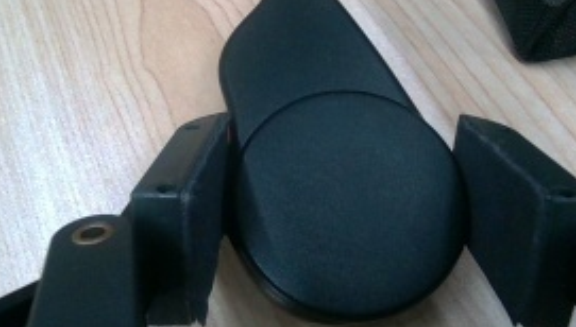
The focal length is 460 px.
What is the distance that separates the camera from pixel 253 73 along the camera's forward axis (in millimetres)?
101

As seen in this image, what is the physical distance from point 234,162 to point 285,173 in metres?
0.01

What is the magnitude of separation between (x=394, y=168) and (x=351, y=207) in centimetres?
1.1

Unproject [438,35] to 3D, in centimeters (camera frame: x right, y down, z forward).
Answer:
(4.3, -3.6, 12.7)

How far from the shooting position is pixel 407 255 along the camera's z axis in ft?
0.27

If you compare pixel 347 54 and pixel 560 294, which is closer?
pixel 560 294

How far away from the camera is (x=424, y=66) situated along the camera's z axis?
123 millimetres

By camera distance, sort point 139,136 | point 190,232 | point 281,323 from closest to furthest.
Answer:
point 190,232 < point 281,323 < point 139,136

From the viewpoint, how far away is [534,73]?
122 mm

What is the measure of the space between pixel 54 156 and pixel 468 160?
0.318ft

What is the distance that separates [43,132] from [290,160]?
2.75 inches

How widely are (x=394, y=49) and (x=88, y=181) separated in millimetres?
86

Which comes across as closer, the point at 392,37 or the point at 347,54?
the point at 347,54

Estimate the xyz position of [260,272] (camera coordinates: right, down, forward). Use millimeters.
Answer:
(-5, 19, 82)

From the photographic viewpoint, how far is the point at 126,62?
0.13m

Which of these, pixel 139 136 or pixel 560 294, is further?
pixel 139 136

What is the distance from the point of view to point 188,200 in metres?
0.07

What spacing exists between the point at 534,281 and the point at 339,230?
3.2 centimetres

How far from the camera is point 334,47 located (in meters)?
0.10

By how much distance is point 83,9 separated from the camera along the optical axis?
0.435ft

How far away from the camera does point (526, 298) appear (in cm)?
7.5

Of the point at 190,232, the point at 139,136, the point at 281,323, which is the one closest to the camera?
the point at 190,232

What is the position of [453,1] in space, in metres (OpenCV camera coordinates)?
(0.049, -0.048, 0.132)
